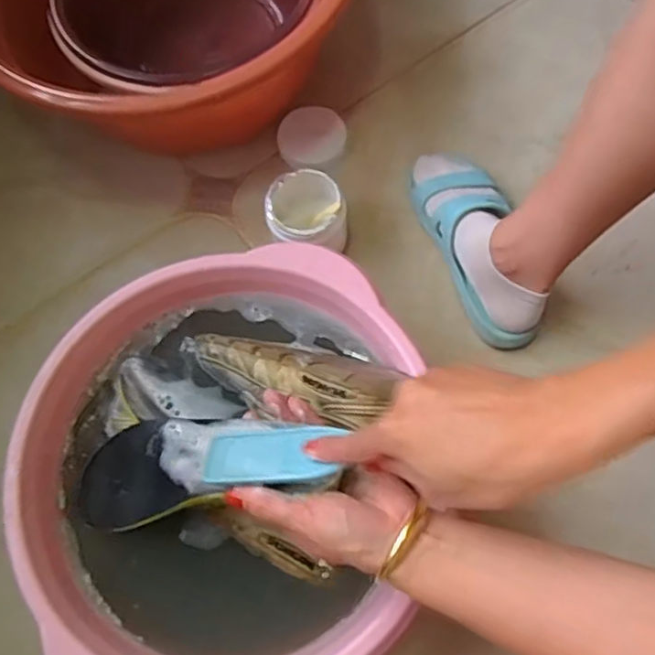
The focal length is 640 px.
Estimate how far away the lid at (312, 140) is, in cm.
79.2
